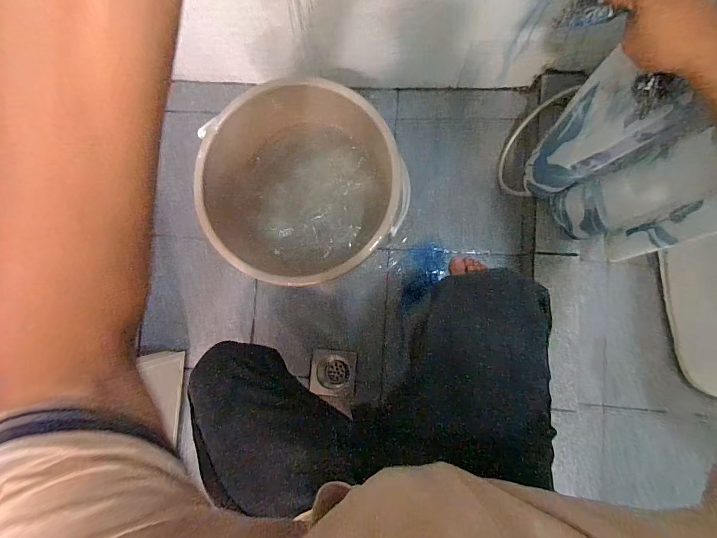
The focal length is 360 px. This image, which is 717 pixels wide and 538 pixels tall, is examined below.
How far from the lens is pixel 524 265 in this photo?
2.298 ft

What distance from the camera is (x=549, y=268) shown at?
2.262 feet

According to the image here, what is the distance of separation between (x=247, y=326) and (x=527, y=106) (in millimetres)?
767

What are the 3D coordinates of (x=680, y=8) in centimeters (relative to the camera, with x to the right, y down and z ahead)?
(27.3, -22.1, 30.1)

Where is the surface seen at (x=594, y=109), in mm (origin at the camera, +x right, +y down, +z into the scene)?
(322, -217, 486)

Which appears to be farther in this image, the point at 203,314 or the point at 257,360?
the point at 203,314

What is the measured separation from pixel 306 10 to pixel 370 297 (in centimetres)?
54.4

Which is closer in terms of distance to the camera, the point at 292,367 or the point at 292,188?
the point at 292,188

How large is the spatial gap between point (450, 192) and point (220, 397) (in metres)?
0.596

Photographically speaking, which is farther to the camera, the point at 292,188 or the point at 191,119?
the point at 191,119

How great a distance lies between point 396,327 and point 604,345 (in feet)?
1.401

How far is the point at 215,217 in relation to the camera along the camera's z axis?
54.4 centimetres

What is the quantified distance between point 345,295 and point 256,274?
1.025 ft

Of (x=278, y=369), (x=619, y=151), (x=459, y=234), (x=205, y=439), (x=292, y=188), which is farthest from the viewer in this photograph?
(x=459, y=234)

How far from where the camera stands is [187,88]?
0.793 meters

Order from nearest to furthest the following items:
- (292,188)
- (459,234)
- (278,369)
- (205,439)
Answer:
1. (205,439)
2. (278,369)
3. (292,188)
4. (459,234)

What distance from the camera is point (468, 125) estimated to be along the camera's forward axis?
779mm

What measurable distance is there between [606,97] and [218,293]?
774 millimetres

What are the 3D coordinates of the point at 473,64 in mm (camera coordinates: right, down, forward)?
(225, -400, 697)

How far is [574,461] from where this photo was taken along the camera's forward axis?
2.177ft

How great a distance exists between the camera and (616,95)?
452 mm

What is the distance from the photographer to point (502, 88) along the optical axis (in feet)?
2.528

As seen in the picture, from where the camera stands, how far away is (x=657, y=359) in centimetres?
73.8
